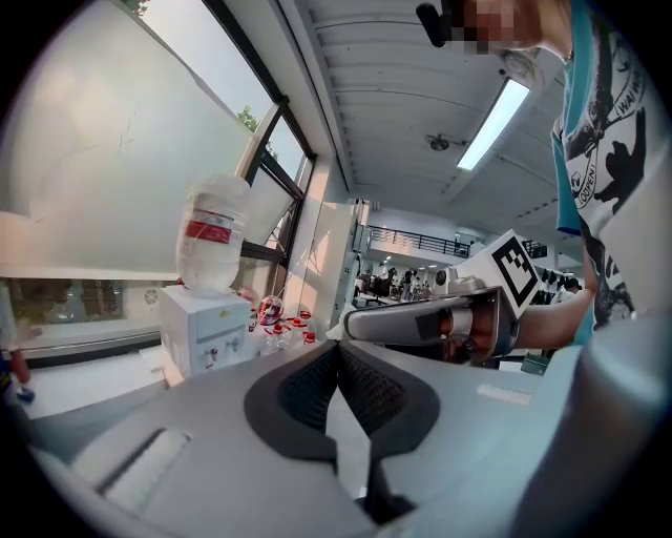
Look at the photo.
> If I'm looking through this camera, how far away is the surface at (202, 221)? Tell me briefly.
Maybe 1.4ft.
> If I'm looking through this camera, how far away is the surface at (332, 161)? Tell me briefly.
Maybe 6.3ft.
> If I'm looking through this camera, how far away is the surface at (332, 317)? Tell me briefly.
Maybe 5.8ft.
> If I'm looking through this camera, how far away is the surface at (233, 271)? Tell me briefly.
Maybe 1.9ft.
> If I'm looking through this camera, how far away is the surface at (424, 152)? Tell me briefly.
Maybe 5.7ft.
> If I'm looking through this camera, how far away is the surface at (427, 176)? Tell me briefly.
Maybe 7.1ft.
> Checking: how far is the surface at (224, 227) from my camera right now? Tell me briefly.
Roughly 1.6ft from the viewpoint.
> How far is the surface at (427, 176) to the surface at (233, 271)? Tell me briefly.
Around 9.5ft.
